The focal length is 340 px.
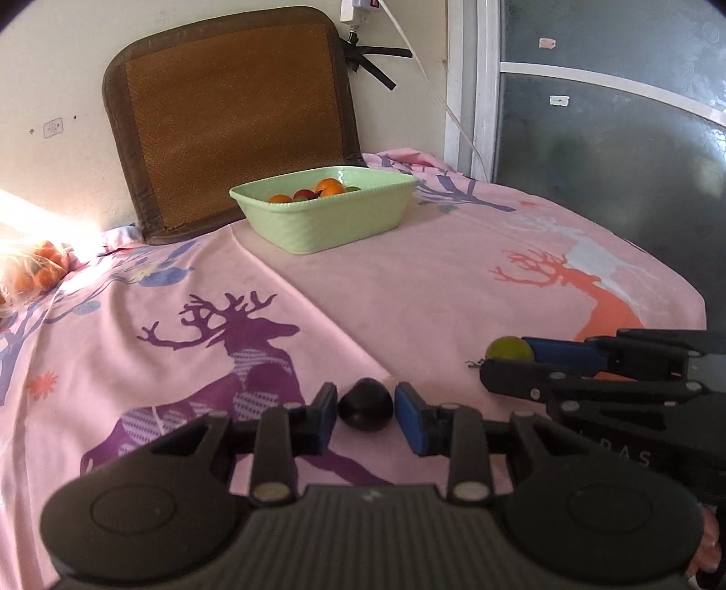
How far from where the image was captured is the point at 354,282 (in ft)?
0.867

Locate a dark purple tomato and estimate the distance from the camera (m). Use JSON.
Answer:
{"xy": [365, 405], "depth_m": 0.142}

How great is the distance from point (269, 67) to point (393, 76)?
0.854 feet

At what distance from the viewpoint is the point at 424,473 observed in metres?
0.134

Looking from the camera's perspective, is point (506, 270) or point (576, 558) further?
point (506, 270)

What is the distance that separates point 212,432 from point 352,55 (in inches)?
24.51

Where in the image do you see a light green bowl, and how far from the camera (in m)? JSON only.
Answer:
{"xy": [327, 218], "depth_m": 0.287}

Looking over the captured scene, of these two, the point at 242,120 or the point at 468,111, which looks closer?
the point at 242,120

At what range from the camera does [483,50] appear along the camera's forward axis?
1.718 feet

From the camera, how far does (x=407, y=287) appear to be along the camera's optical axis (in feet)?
0.843

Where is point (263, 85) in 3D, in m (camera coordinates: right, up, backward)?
(-0.164, 0.347, -0.413)

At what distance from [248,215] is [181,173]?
18.7 cm

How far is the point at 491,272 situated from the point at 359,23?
1.641 feet

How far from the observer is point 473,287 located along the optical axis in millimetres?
257

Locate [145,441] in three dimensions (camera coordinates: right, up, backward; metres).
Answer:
(-0.114, -0.065, -0.134)

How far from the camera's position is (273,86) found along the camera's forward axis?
1.384 ft

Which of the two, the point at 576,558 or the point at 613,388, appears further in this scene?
the point at 613,388

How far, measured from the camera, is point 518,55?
467 millimetres

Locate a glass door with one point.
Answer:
[613,136]

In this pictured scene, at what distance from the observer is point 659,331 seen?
138mm
